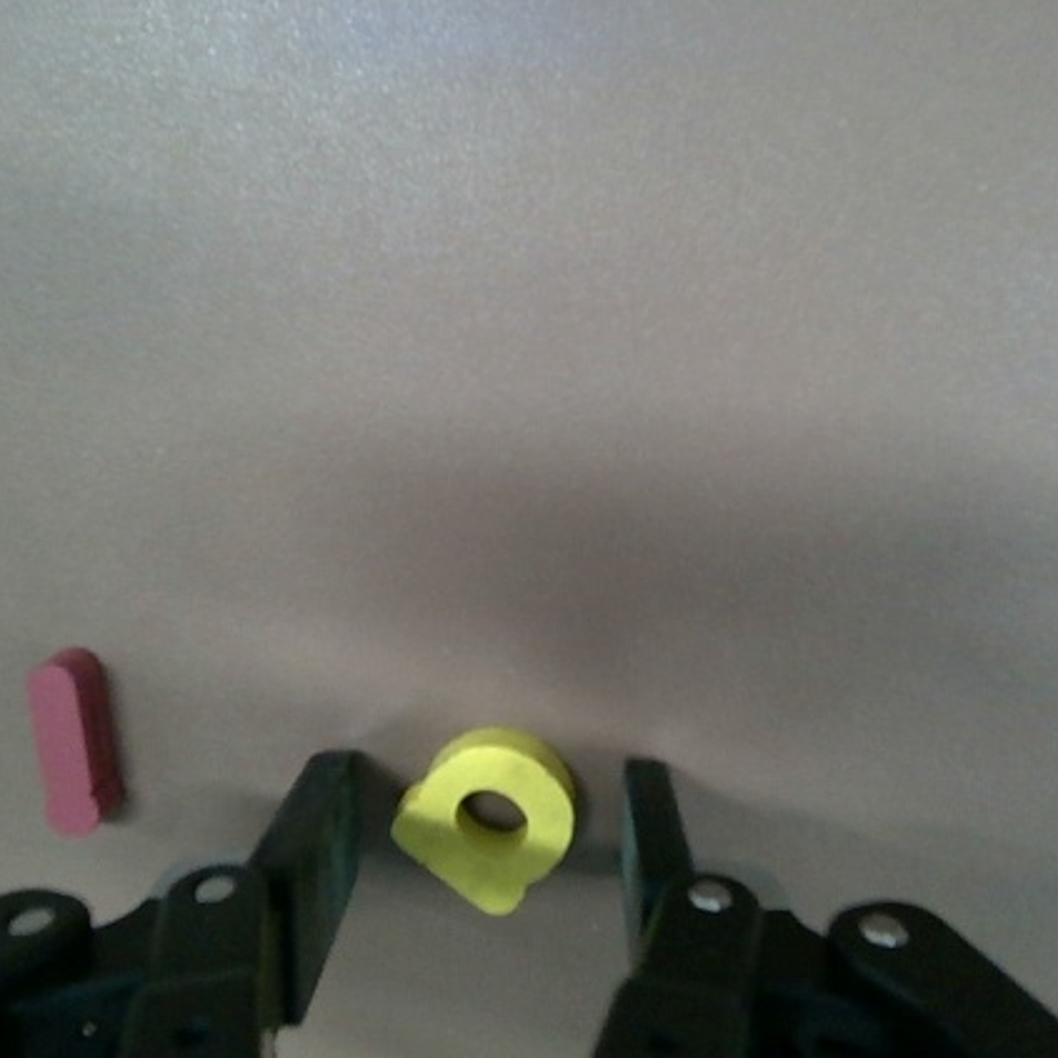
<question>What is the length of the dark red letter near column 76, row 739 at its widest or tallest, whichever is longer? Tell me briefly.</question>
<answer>That's around 2.9 cm.</answer>
